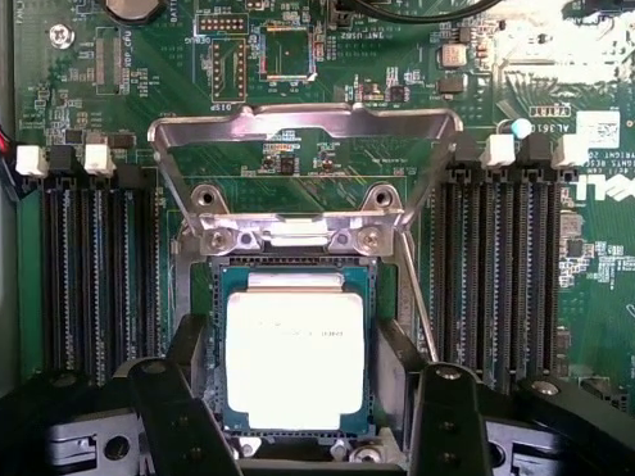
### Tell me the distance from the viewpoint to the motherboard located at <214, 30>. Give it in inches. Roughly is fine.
Around 6 in.

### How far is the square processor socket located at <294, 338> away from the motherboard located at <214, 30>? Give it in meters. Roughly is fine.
~0.10 m

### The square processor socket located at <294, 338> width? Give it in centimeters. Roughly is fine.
Somewhere near 4 cm.

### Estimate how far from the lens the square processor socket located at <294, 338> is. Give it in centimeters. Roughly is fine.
It's 14 cm away.

